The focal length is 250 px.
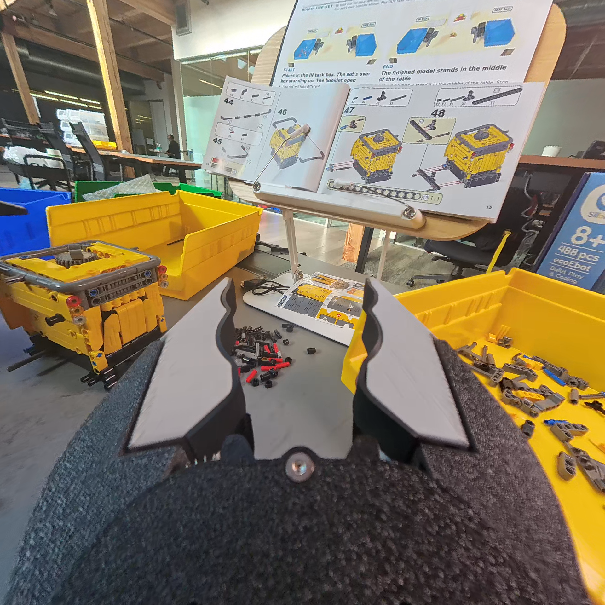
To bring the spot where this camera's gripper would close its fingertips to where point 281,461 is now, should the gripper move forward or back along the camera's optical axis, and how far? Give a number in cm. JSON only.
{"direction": "back", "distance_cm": 9.9}

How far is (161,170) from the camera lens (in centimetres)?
320.9

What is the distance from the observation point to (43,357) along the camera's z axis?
25.5cm

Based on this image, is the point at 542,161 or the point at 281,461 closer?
the point at 281,461

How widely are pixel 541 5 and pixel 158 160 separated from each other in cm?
340.2

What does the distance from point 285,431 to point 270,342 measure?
0.121 metres

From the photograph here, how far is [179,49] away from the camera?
460.3 centimetres

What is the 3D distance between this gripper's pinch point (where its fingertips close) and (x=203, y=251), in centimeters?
27.7

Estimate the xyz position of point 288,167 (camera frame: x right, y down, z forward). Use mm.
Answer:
(-18, -171, 321)

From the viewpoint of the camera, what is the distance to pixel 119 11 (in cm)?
452.8

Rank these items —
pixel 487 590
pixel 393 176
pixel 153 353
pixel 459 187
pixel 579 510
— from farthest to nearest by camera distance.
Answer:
pixel 393 176, pixel 459 187, pixel 579 510, pixel 153 353, pixel 487 590

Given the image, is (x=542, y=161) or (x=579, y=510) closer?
(x=579, y=510)

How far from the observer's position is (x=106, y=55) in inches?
149.20

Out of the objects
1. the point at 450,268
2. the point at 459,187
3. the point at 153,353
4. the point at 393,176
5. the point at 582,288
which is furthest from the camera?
the point at 450,268

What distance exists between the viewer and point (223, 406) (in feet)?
0.222

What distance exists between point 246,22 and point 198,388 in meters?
5.707

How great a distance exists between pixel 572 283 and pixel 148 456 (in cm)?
47.4

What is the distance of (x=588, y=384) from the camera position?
28.9 cm

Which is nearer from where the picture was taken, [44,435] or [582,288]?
[44,435]

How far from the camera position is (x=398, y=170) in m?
0.271

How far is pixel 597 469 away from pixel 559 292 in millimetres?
196

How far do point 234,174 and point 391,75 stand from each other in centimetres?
22.0

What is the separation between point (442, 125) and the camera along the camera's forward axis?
0.257m

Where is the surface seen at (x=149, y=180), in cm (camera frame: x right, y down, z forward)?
(-34.3, -27.3, 56.7)

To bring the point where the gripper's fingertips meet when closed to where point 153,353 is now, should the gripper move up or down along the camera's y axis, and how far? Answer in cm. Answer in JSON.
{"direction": "down", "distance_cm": 3.1}

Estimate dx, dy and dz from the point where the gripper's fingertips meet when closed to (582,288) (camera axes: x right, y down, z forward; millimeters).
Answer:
(324, -2, 141)

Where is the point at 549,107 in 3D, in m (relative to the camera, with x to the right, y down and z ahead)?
(2.455, -1.938, 2.527)
